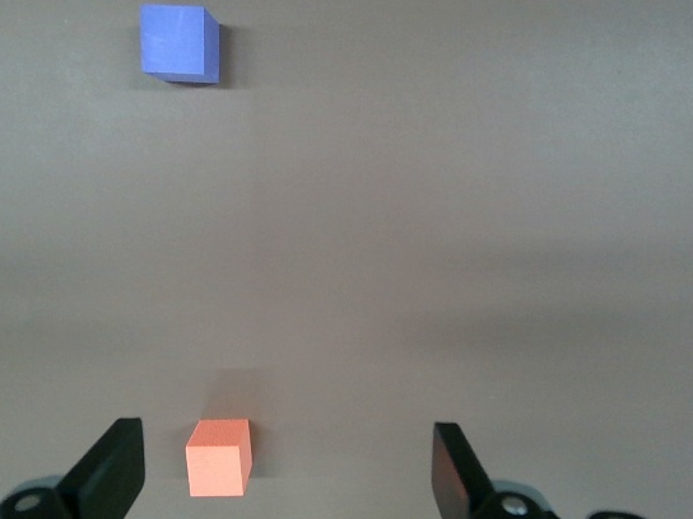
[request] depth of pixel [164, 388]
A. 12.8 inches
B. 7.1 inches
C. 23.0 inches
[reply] C.
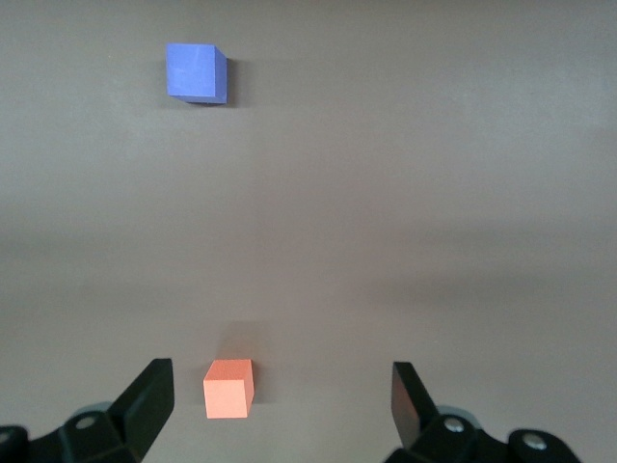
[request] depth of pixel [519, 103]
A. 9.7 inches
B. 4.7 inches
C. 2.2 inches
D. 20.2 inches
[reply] D.
